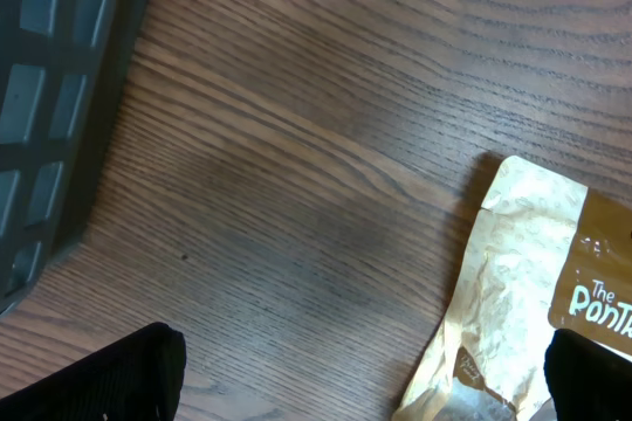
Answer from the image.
To bring the tool in line with the tan Pantree snack bag @ [578, 267], nudge it right.
Along the gripper's pointing direction, the tan Pantree snack bag @ [578, 267] lies ahead of the fingertips by 73 millimeters.
